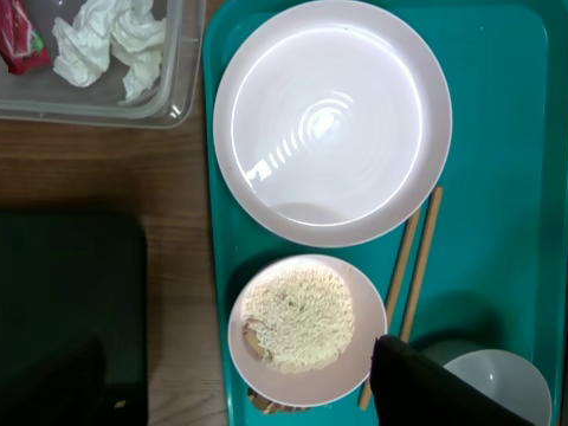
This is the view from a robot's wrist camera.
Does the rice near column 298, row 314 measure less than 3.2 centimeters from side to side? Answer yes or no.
No
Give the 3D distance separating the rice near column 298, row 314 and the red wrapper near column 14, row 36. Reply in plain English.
The rice near column 298, row 314 and the red wrapper near column 14, row 36 are 289 millimeters apart.
